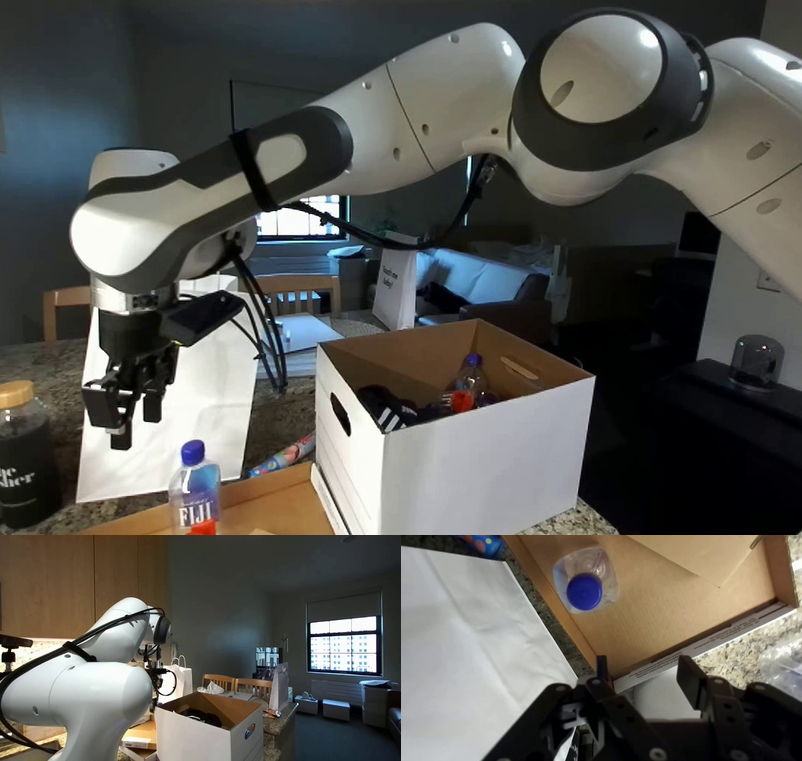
(1) What's the camera's distance to the shallow cardboard tray near column 651, row 623? (Unit: centimeters) Roughly is fine. Answer in JSON.
Solution: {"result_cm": 40}
(2) Compare the depth of point column 639, row 592 and the cardboard box near column 701, row 553. Which is farther? Answer in JSON.
Solution: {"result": "point column 639, row 592"}
(3) As seen in the photo, which lies farther from the camera: point column 441, row 676 or point column 581, row 580? Answer in JSON.
Solution: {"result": "point column 581, row 580"}
(4) In this picture, how far from the camera is point column 615, row 604? (Unit: centimeters) Roughly is fine. Answer in JSON.
Solution: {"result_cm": 38}
(5) Estimate the distance from the camera to point column 559, row 631. (Unit: centimeters) Roughly is fine. Answer in JSON.
Solution: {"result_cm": 40}
